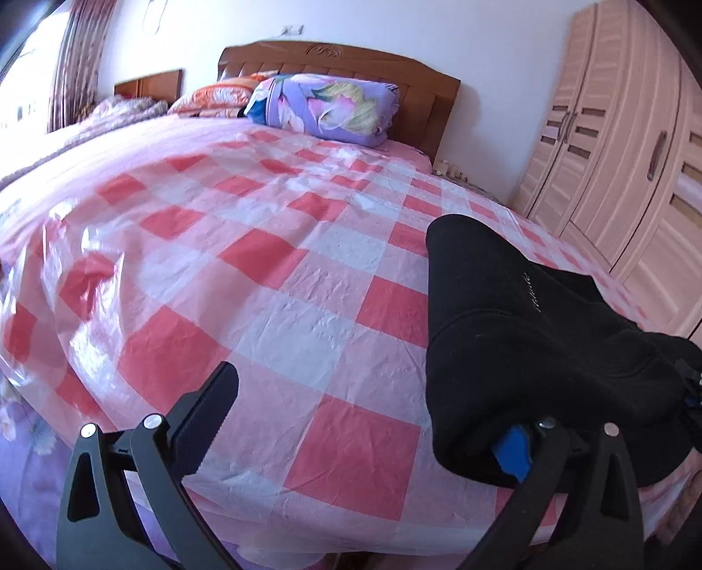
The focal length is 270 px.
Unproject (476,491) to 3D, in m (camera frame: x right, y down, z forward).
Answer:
(0.068, 0.109, 0.103)

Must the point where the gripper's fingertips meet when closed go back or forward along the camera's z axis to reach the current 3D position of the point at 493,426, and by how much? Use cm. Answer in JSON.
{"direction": "back", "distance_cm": 5.4}

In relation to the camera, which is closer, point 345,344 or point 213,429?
point 213,429

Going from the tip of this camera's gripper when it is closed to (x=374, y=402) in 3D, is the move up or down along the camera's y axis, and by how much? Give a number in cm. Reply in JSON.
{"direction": "down", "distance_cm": 2.6}

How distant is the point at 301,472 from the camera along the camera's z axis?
0.10 meters

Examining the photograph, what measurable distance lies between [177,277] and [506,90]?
1.95 meters

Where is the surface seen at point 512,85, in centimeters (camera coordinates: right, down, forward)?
(103.6, -129.0, 111.0)

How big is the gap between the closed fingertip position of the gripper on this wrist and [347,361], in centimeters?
2.3

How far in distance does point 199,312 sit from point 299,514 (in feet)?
0.41

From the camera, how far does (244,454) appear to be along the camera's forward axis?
100 mm

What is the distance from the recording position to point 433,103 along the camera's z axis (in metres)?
1.28

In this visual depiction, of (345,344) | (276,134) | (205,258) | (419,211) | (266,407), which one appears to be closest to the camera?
(266,407)

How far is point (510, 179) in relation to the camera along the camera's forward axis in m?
1.50

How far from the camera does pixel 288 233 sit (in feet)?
0.78

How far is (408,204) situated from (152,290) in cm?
32.0

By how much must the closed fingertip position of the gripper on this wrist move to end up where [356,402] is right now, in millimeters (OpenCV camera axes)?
(4, 25, 3)

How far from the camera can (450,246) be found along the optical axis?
0.646 feet

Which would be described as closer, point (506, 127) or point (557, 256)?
point (557, 256)

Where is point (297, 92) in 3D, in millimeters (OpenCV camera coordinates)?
(-235, -891, 976)

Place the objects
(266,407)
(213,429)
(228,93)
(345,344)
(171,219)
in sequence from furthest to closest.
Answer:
(228,93), (171,219), (345,344), (266,407), (213,429)

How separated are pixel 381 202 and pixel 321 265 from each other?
0.555 ft

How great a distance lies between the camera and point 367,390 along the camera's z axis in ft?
0.46

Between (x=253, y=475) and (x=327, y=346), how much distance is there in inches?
3.35

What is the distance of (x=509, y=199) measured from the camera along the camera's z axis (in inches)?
62.19

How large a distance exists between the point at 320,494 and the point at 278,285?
0.446ft

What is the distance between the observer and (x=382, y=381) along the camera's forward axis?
0.15 meters

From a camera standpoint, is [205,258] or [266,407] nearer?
[266,407]
